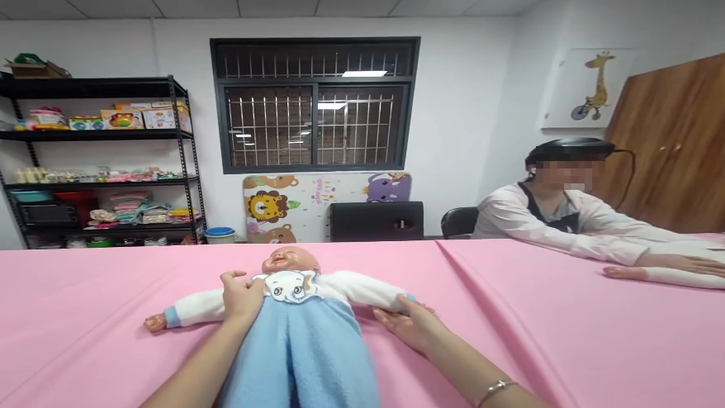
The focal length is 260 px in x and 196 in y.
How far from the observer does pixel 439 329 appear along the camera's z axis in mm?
380

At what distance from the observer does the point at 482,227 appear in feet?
4.917

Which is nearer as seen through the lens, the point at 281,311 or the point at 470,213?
the point at 281,311

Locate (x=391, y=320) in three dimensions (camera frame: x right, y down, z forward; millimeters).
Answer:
(47, 252, 445)

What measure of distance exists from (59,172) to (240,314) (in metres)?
2.807

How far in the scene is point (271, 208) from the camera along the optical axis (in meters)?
2.225

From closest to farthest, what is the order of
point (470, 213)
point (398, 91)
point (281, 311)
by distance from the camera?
point (281, 311), point (470, 213), point (398, 91)

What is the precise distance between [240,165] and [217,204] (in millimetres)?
531

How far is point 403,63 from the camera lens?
262.1cm

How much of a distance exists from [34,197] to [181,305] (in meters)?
2.838

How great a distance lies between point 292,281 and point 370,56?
275.4 centimetres

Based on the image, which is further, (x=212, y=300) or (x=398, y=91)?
(x=398, y=91)

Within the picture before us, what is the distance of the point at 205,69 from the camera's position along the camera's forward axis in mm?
1917

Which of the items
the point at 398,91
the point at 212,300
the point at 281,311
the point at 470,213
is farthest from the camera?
the point at 398,91

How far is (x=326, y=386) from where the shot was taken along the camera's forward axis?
24.6 centimetres

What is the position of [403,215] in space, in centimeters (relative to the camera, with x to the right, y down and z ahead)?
(35.4, 15.2, 267.9)

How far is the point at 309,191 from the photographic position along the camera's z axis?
7.960ft

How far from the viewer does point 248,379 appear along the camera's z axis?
0.753 feet

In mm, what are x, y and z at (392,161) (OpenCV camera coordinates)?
(260, -529, 2737)

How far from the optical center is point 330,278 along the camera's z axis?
0.461m

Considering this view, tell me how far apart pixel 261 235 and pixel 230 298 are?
2.073 m

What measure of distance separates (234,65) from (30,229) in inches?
108.21
